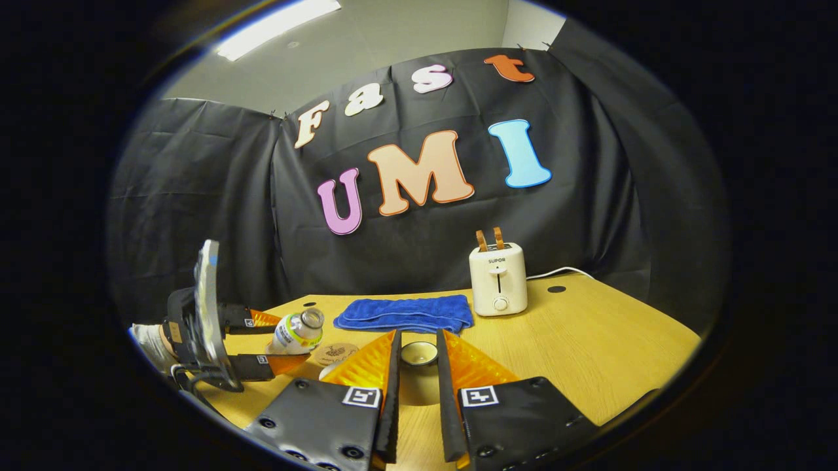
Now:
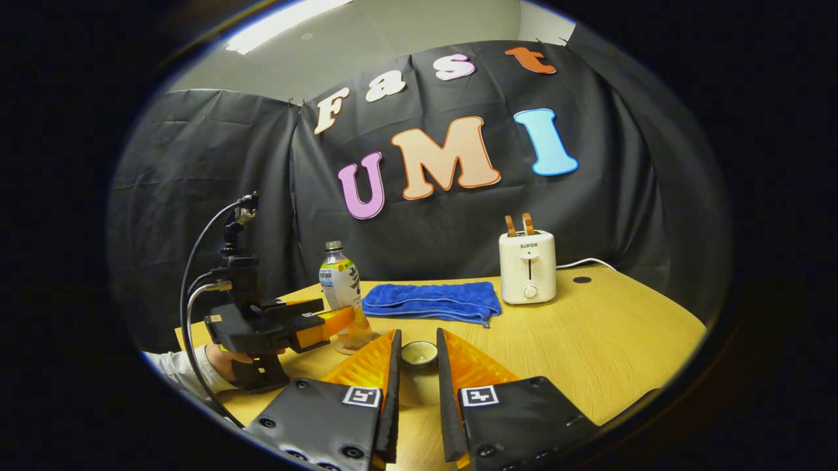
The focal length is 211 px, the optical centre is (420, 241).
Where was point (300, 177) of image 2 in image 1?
[280, 192]
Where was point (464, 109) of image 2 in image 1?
[439, 123]
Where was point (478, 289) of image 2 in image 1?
[451, 302]
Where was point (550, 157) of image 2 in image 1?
[523, 169]
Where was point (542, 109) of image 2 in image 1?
[517, 120]
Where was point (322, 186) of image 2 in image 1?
[302, 201]
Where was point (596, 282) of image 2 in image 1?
[571, 291]
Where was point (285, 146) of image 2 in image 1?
[267, 160]
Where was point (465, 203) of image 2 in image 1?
[440, 218]
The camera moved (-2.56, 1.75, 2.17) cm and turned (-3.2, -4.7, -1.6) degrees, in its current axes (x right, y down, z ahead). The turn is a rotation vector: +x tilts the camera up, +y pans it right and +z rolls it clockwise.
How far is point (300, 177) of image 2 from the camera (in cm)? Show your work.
Same point in image 1: (280, 192)
Lens distortion: too large to triangulate
Estimated depth ≈ 109.7 cm
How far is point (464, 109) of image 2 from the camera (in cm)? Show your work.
Same point in image 1: (439, 123)
Lens distortion: too large to triangulate
Estimated depth ≈ 71.4 cm
